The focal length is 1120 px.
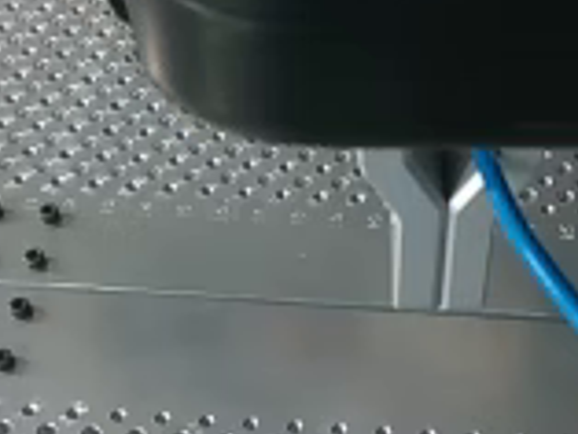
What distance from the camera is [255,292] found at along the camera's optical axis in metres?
0.548

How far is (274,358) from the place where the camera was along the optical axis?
1.715 ft

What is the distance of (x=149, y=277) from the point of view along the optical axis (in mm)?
557

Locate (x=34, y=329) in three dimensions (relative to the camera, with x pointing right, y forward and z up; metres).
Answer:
(-0.120, 0.538, -0.053)

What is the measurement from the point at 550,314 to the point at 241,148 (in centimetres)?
19.1

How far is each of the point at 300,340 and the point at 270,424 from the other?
0.047 m

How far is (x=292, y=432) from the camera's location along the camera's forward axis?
0.502 m

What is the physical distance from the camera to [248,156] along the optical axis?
61.0cm

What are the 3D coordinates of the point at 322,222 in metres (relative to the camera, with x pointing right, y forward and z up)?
(0.017, 0.576, -0.003)

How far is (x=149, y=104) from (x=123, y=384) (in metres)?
0.187

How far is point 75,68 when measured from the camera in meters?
0.660

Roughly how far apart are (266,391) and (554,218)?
0.179 m

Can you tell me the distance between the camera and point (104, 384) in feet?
1.694

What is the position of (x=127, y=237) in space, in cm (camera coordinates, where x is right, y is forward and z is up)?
(-8.2, 57.4, -1.0)

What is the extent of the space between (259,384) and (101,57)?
0.815 feet

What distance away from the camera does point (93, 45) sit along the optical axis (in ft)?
2.207

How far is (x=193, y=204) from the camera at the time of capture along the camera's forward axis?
588 millimetres
